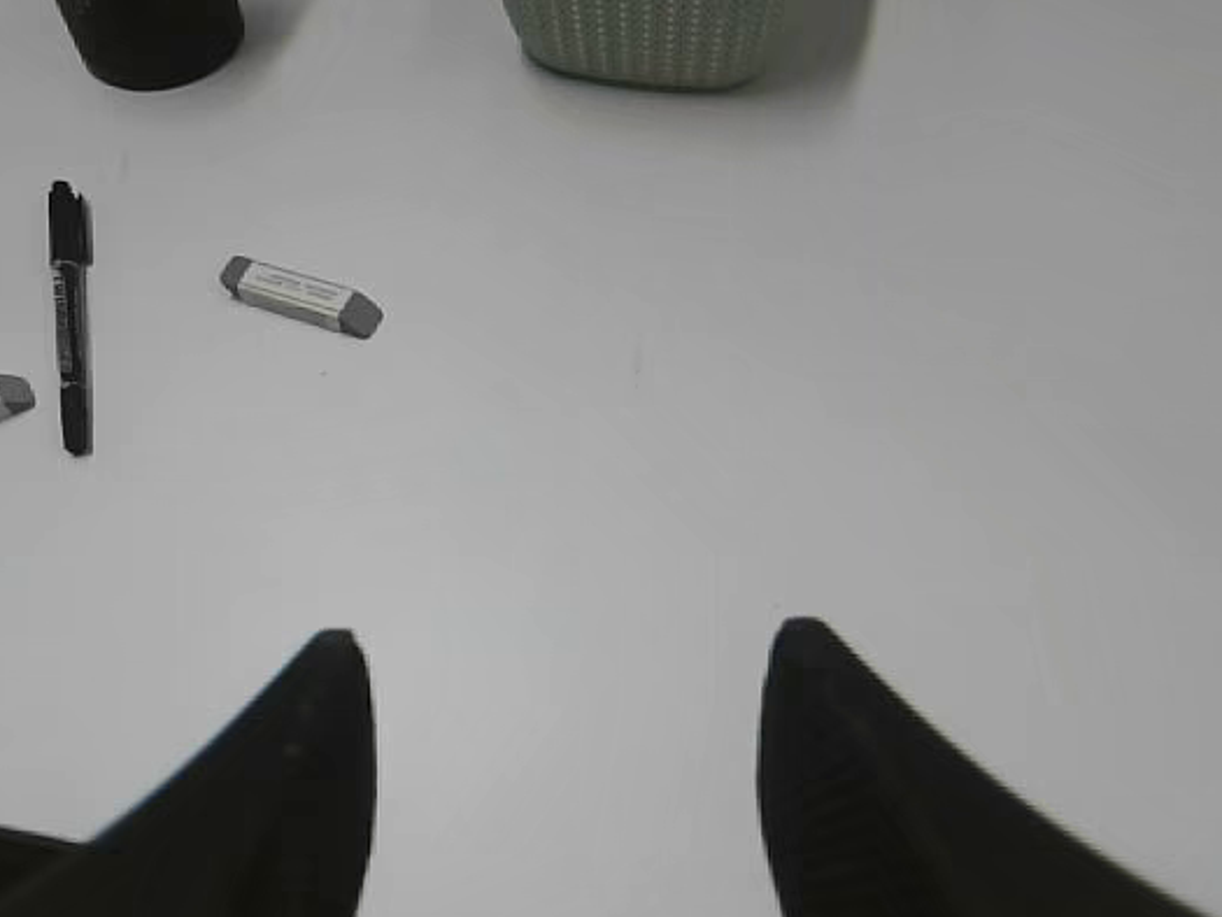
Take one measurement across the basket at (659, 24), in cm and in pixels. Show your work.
Real size: about 12.0 cm
Opposite edges: (513, 24), (780, 24)
Apparent size = 780 - 513 = 267 px
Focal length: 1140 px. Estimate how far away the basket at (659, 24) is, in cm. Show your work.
Distance = focal length * real size / apparent size = 1140 * 12.0 / 267 = 51.2 cm
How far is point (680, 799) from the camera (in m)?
0.35
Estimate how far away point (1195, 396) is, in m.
0.43
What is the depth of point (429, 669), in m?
0.38
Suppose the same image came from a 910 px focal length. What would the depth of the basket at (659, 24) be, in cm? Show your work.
Distance = focal length * real size / apparent size = 910 * 12.0 / 267 = 40.9 cm
